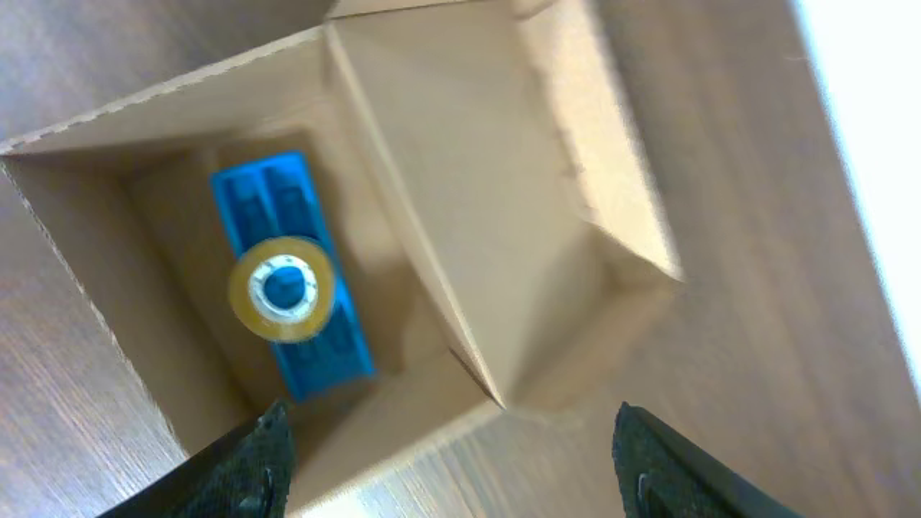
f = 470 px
**Question:** After spinning the image half a turn, is the yellow tape roll located at (289, 323) on the right-hand side?
**Answer:** yes

**Question:** If the yellow tape roll located at (289, 323) slid a bit leftward in the camera's view, would the room between it and the gripper become larger or smaller?
**Answer:** larger

